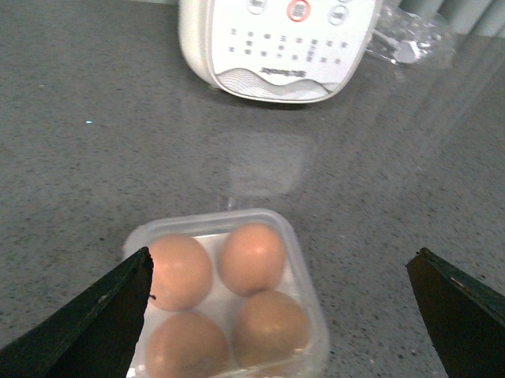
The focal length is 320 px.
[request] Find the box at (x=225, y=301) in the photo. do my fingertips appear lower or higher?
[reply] Higher.
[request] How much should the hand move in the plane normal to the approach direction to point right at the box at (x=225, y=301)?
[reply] Left by 24 mm, then down by 76 mm.
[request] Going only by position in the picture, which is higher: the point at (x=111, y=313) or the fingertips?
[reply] The fingertips.
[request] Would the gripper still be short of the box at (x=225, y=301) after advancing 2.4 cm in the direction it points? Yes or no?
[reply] Yes.
